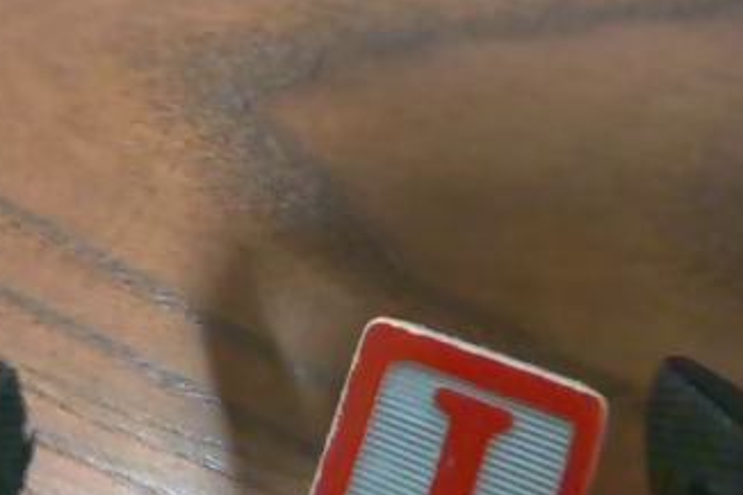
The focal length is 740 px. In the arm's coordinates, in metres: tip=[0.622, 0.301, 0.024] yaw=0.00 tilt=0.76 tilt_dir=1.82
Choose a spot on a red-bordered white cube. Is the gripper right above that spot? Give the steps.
Red-bordered white cube: at (454, 473)
Where the gripper would land: (322, 419)
Offset right in the image ≈ 0.017 m
Offset up in the image ≈ -0.005 m
Image right, in the arm's axes = (cos(yaw), sin(yaw)) = (cos(0.00), sin(0.00)) = (1.000, 0.000)
Image up, in the arm's axes = (-sin(yaw), cos(yaw)) = (0.000, 1.000)
Move = offset right × image right + offset up × image up = 0.017 × (1.000, 0.000) + (-0.005) × (0.000, 1.000) = (0.017, -0.005) m
Target = tip + move = (0.622, 0.301) + (0.017, -0.005) = (0.639, 0.296) m
Length of the move = √(0.017² + (-0.005)²) = 0.018 m
Lined up (within 0.02 m)? 0.018 < 0.02, so yes
